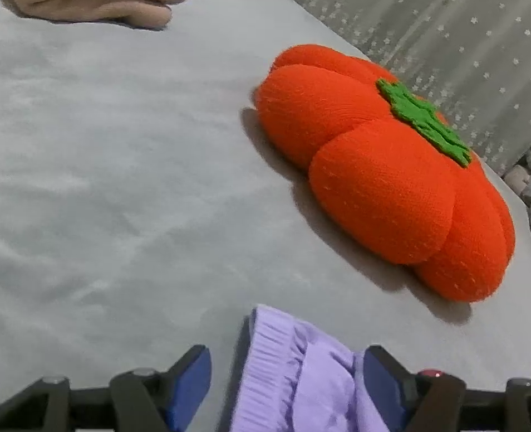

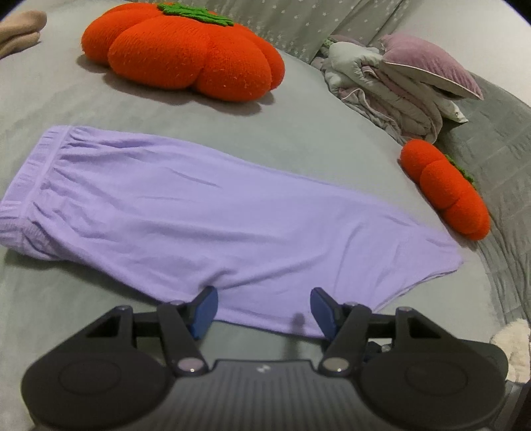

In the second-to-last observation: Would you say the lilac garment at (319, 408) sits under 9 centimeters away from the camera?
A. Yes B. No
B
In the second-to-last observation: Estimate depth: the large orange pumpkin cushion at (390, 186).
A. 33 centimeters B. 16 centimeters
A
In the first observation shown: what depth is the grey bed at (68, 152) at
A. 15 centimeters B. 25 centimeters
B
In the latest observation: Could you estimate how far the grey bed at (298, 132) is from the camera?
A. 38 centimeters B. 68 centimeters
A
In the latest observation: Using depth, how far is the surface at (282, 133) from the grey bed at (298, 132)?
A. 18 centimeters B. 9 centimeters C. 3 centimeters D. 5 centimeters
D
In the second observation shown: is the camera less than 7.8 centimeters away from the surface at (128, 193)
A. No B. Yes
A
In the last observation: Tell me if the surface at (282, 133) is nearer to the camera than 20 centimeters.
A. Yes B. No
B
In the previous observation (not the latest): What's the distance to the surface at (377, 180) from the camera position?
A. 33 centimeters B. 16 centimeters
A
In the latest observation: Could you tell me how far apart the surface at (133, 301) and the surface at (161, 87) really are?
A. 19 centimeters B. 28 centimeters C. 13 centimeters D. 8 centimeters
B
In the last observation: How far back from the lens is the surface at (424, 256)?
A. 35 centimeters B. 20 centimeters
A
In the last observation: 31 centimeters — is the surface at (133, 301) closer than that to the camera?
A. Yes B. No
A
